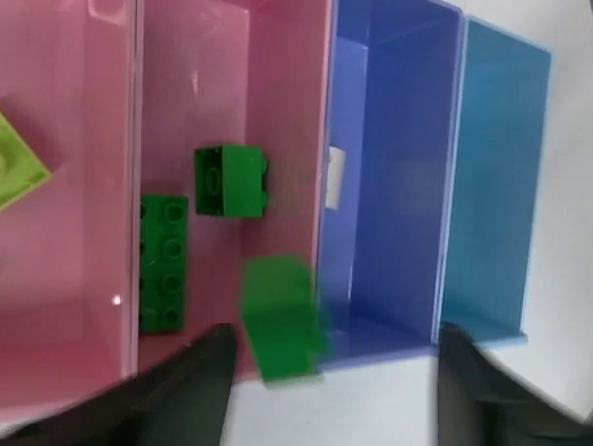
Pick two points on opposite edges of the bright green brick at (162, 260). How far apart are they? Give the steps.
Actual size ≈ 6.4 cm
Edge pixels: (161, 333), (164, 196)
Size in the image = √((164 - 161)² + (333 - 196)²) = 137 px
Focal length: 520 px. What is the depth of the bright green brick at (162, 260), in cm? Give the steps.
Distance from the camera = focal length × actual size / size in the image = 520 × 6.4 / 137 = 24.3 cm
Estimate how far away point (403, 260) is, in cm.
28.5
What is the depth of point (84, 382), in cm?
17.8
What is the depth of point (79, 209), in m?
0.224
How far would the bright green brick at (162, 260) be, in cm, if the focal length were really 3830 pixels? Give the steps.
Distance from the camera = focal length × actual size / size in the image = 3830 × 6.4 / 137 = 178.9 cm
